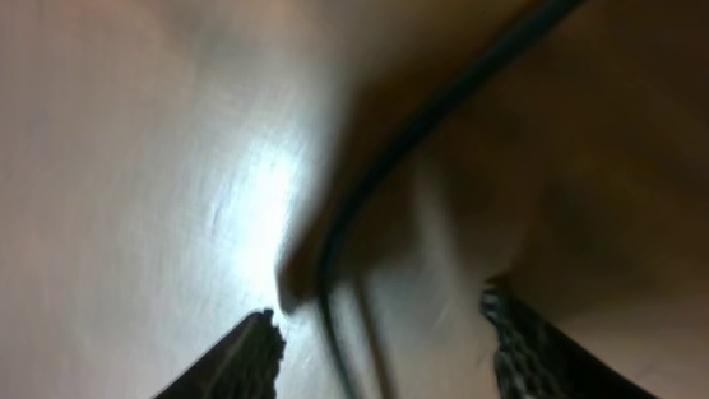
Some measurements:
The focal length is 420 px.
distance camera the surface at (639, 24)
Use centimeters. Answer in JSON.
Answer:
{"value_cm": 6.6}
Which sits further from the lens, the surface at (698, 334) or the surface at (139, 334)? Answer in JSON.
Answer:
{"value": "surface at (139, 334)"}
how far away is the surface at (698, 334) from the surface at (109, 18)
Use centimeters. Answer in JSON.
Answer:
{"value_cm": 13.9}
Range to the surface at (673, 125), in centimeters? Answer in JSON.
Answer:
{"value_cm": 7.1}
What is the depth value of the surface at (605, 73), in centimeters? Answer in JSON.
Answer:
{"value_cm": 7.0}
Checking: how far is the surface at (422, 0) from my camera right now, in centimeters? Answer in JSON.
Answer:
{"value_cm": 7.0}
